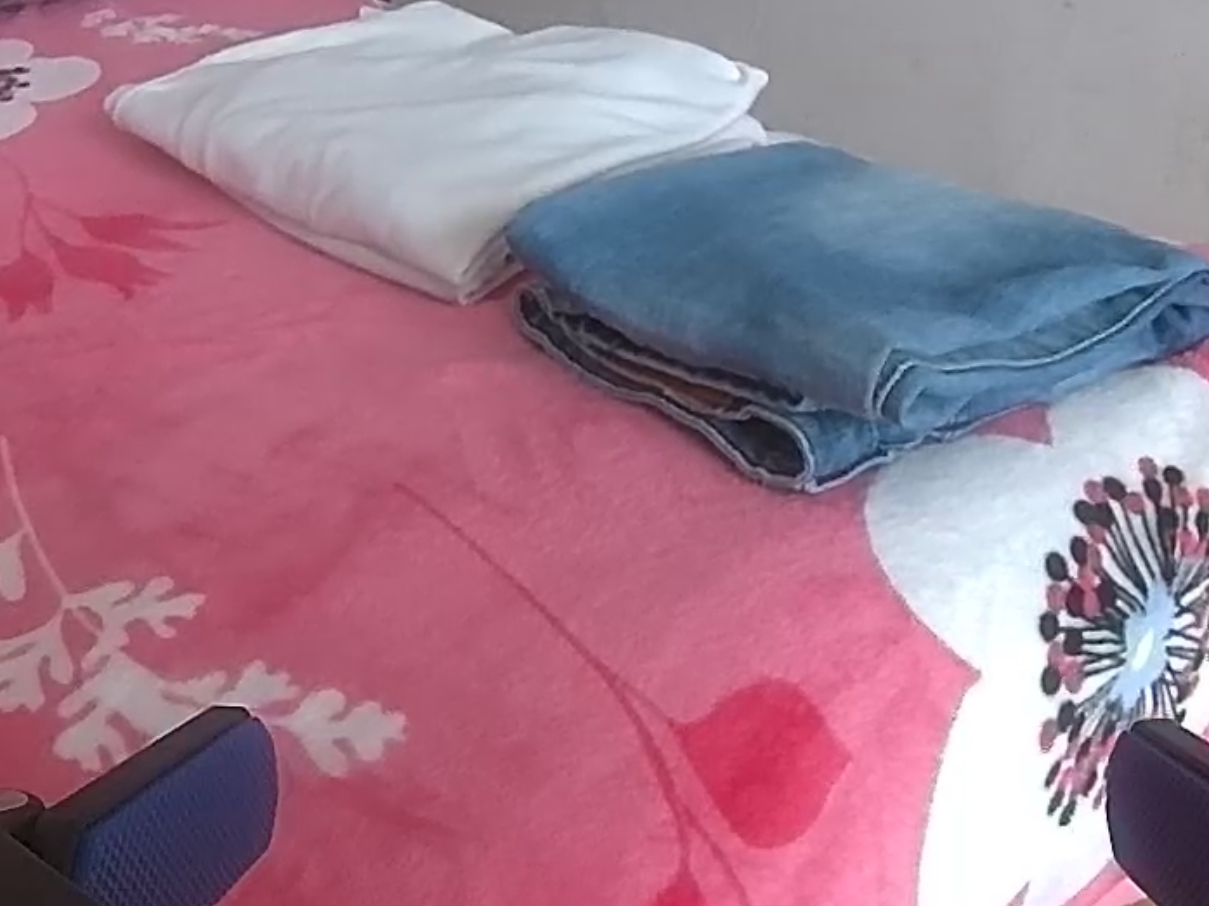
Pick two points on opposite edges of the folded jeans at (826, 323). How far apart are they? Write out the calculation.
Real size ≈ 26.2 cm
Edge pixels: (506, 236), (1077, 391)
Apparent size = √((1077 - 506)² + (391 - 236)²) = 592 px
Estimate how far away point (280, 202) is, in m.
0.665
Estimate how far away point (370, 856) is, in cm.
34.7
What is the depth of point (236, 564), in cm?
44.0
